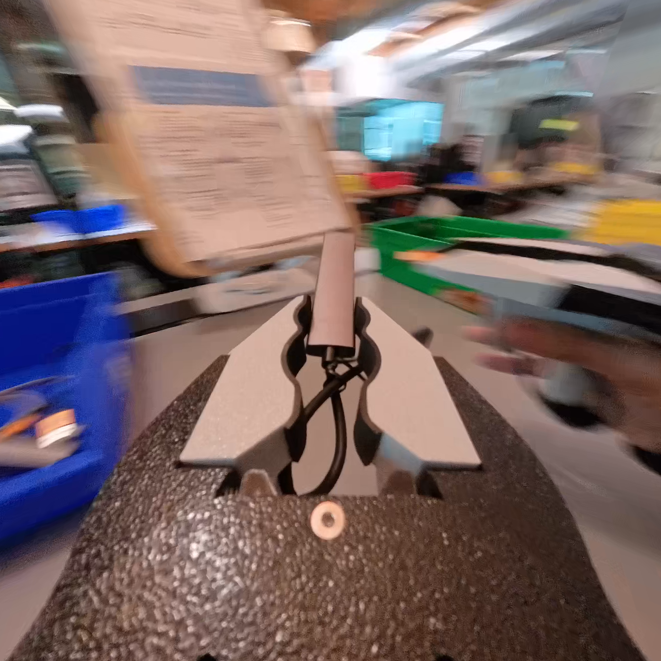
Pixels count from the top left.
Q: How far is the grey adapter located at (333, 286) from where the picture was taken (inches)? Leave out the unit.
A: 6.0
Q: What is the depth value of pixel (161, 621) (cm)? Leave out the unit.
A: 3.9
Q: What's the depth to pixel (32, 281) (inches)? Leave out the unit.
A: 49.5
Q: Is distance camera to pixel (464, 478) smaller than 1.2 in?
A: Nope
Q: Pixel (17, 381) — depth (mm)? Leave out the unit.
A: 334
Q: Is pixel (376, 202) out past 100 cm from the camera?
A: Yep
